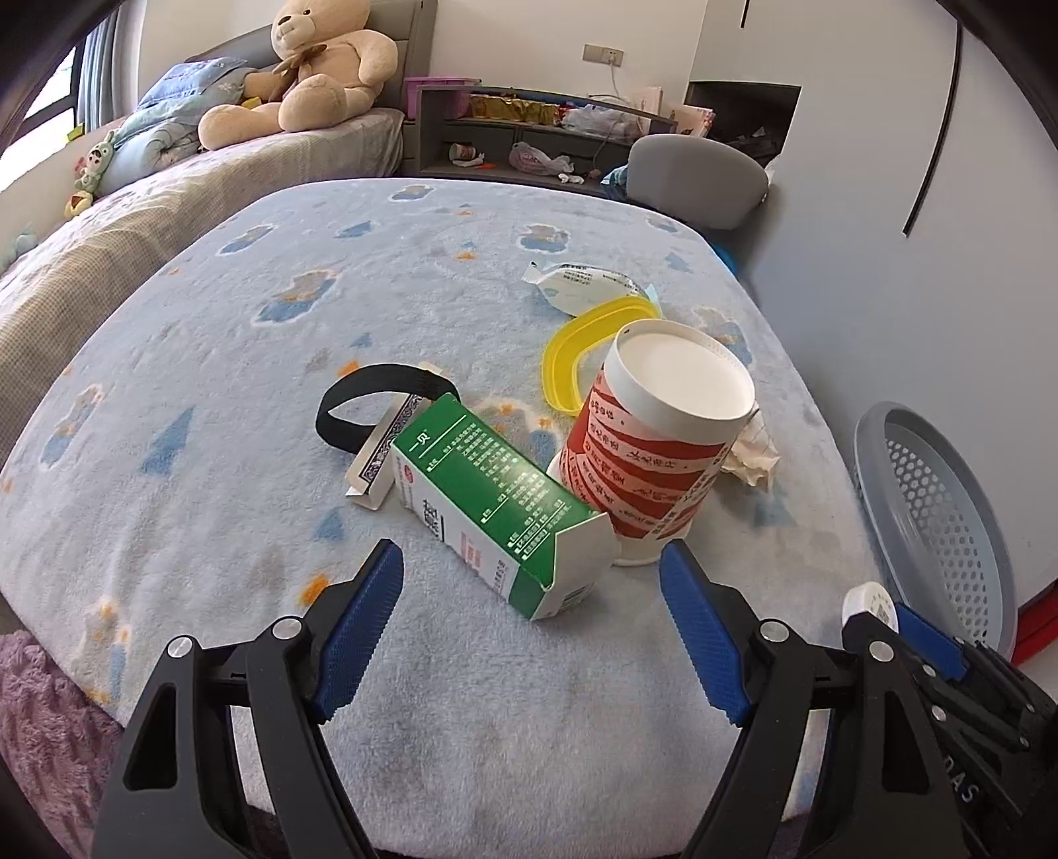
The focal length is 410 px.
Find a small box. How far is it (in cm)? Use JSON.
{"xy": [527, 535], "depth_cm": 12.4}
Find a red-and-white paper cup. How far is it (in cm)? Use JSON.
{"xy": [670, 401], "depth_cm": 11.5}
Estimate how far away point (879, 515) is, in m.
0.179
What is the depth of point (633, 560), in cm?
16.2
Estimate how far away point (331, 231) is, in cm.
35.0
